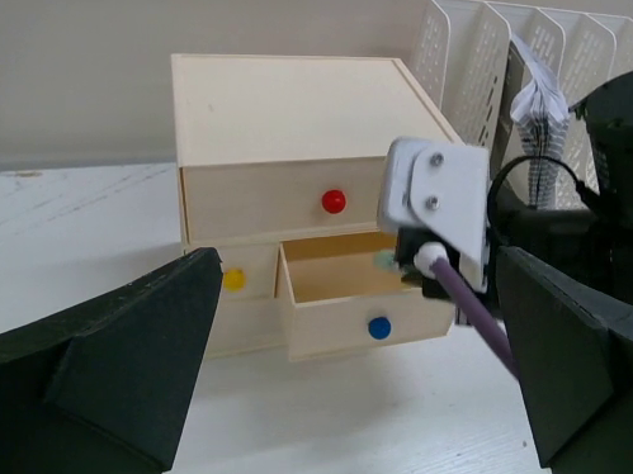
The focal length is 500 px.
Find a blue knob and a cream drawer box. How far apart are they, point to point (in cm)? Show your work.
Blue knob: at (379, 326), depth ≈ 40.5 cm
Cream drawer box: at (284, 138), depth ≈ 37.7 cm
Gap in the image plane ≈ 16.6 cm
Depth gap = 40.5 − 37.7 = 2.8 cm
Total distance = √(gap in the image plane² + depth gap²) = √(16.6² + 2.8²) = 16.8 cm
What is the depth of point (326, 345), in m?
0.412
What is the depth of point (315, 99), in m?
0.430
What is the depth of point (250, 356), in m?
0.498
